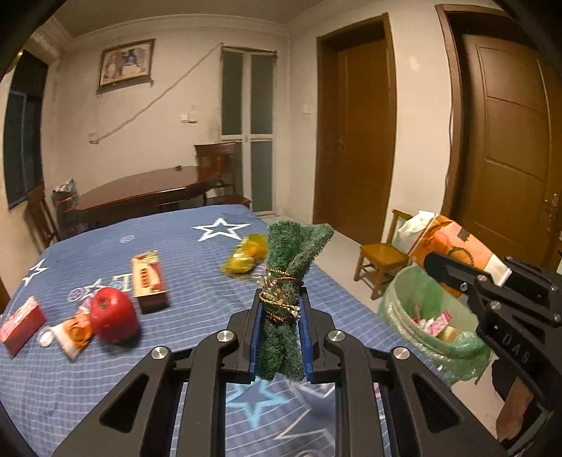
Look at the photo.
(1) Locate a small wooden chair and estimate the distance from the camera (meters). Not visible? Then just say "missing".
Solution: (382, 260), 1.195 metres
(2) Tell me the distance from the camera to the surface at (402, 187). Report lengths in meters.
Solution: ~1.224 metres
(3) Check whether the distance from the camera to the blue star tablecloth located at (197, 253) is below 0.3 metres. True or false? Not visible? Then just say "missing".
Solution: false
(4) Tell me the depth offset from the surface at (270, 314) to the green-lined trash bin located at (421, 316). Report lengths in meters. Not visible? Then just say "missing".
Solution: ~0.302 metres
